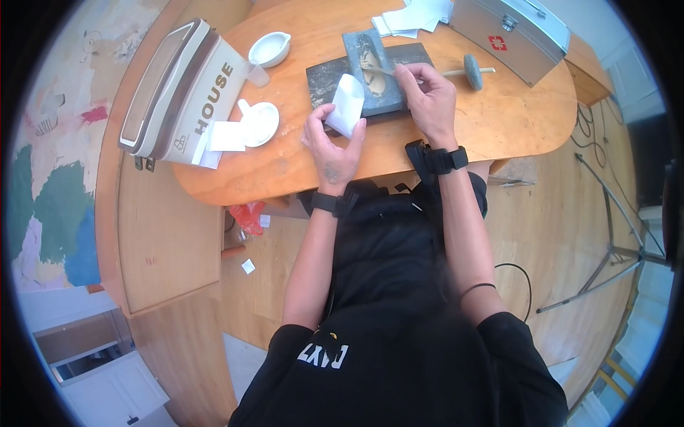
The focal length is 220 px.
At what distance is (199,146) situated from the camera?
358 millimetres

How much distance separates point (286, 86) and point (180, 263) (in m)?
0.74

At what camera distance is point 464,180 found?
0.26 metres

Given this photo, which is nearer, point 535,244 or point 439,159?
point 439,159

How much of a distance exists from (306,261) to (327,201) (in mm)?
98

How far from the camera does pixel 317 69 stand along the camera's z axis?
339 mm

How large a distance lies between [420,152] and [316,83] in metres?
0.22

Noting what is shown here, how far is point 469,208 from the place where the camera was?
26.8 centimetres

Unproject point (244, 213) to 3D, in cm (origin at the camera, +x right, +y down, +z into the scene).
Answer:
(-43.3, -0.9, 88.1)

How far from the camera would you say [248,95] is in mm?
410

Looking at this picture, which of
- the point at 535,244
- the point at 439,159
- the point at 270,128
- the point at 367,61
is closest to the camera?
the point at 439,159

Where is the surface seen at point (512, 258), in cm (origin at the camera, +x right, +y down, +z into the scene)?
(86.8, 22.3, 88.0)

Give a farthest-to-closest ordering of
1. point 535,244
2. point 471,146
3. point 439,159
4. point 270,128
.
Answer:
point 535,244
point 270,128
point 471,146
point 439,159

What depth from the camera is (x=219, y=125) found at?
0.39m

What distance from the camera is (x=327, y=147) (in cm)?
29.8

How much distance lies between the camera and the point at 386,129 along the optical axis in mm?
351

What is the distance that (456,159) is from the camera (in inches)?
9.78

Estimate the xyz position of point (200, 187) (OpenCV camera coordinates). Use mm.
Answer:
(-345, -67, 440)

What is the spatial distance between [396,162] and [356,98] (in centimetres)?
13.0

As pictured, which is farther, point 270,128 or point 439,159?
point 270,128

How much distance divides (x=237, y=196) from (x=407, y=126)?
14.07 inches

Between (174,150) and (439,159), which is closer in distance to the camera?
(439,159)

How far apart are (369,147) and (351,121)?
8.0 cm
